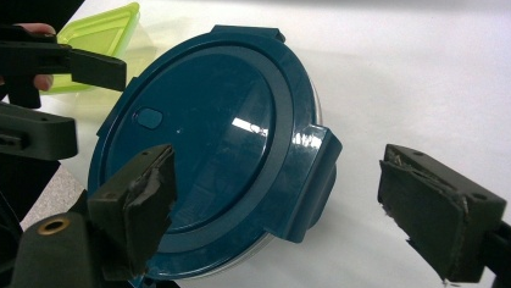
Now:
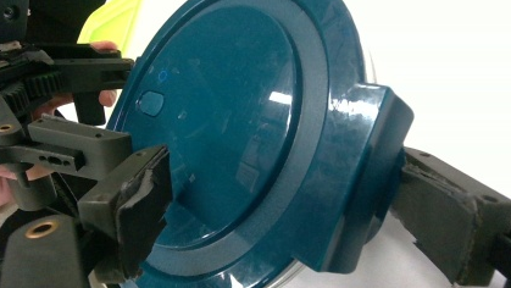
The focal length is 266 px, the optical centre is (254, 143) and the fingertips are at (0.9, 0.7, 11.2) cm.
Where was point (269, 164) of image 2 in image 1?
[250, 172]
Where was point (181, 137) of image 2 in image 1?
[178, 148]
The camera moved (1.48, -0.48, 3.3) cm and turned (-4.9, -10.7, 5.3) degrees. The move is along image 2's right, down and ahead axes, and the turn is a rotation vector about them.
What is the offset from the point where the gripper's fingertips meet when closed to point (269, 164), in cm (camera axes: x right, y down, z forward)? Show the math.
In image 1: (250, 172)
Lens distortion: small
Corrected for the turn = (250, 172) rotated by (4.9, 10.7, -5.3) degrees = (302, 147)
Disparity in x = 302 - 269 = 33 px
Pixels from centre = 302 - 254 = 48 px
Depth = (focal length * move right - pixels from centre * move ahead) / disparity = (266 * 1.48 - 48 * 3.3) / 33 = (393.68 - 158.4) / 33 = 235.28 / 33 = 7.1 cm
Right of the camera = (x - centre x) * depth / focal length = (269 - 254) * 7.1 / 266 = 0.4 cm
Down from the camera = (y - centre y) * depth / focal length = (164 - 143) * 7.1 / 266 = 0.6 cm
From the fingertips = (right, down, depth) - fingertips = (0.4, 0.6, 7.1) - (0.9, 0.7, 11.2) = (-0.5, -0.1, -4.1) cm
Between the fingers? maybe
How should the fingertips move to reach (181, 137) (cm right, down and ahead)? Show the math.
In image 1: (178, 148)
Lens distortion: small
Corrected for the turn = (178, 148) rotated by (4.9, 10.7, -5.3) degrees = (229, 130)
Disparity in x = 229 - 181 = 48 px
Pixels from centre = 229 - 254 = -25 px
Depth = (focal length * move right - pixels from centre * move ahead) / disparity = (266 * 1.48 - (-25) * 3.3) / 48 = (393.68 - (-82.5)) / 48 = 476.18 / 48 = 9.9 cm
Right of the camera = (x - centre x) * depth / focal length = (181 - 254) * 9.9 / 266 = -2.7 cm
Down from the camera = (y - centre y) * depth / focal length = (137 - 143) * 9.9 / 266 = -0.2 cm
From the fingertips = (right, down, depth) - fingertips = (-2.7, -0.2, 9.9) - (0.9, 0.7, 11.2) = (-3.6, -0.9, -1.3) cm
Between the fingers? maybe
